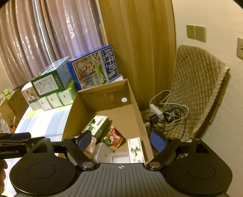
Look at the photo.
Of the spot at 166,29 and the snack bag seen at 115,137, is the latter farther from the camera? Yes or no?

No

Depth estimate for the spot at 192,56, please. Answer in millimeters. Number only.

522

camera distance: the chair seen at 197,91 less than the spot at 204,76? Yes or no?

No

